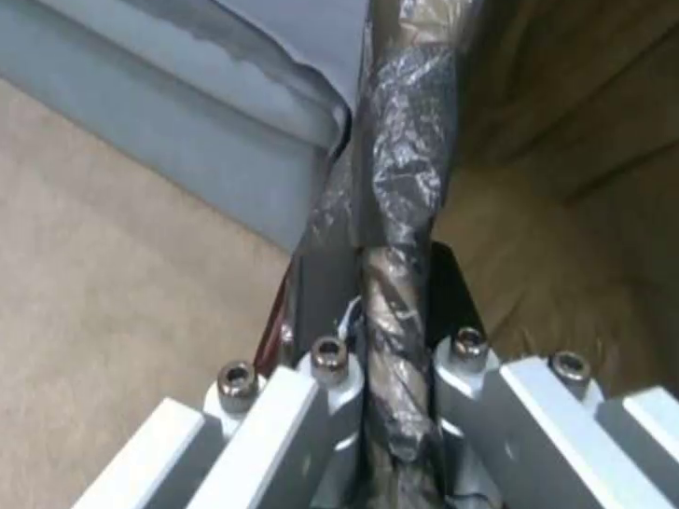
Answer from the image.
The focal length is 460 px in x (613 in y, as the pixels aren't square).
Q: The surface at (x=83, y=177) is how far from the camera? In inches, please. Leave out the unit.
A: 29
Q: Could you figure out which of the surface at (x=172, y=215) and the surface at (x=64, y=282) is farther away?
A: surface at (x=172, y=215)
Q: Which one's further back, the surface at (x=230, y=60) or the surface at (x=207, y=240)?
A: surface at (x=207, y=240)
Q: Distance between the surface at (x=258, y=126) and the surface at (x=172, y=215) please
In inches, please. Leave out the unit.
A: 8
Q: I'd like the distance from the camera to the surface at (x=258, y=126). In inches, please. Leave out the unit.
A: 24
